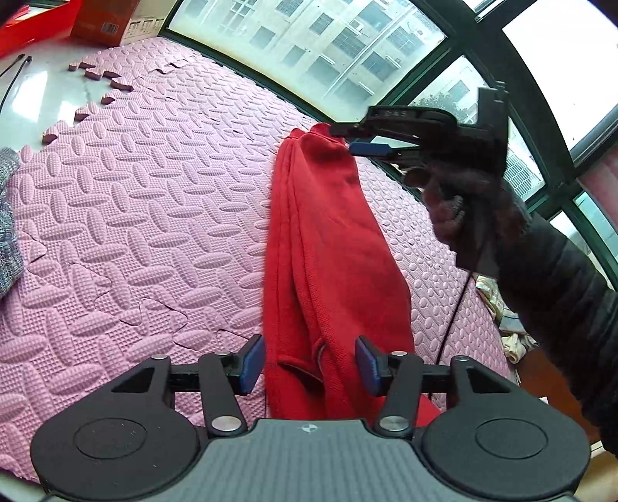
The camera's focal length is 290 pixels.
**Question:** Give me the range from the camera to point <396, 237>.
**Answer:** 48.8 cm

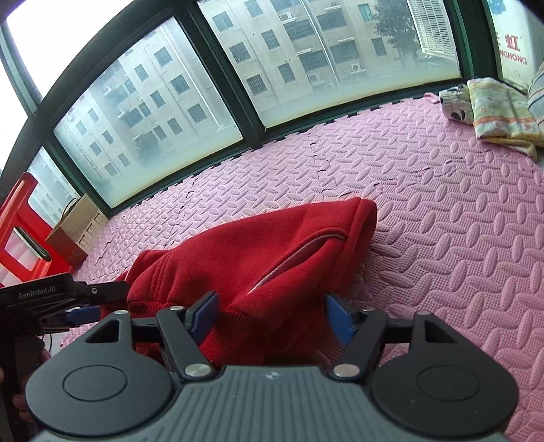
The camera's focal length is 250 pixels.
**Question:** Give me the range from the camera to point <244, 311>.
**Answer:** 14.2 cm

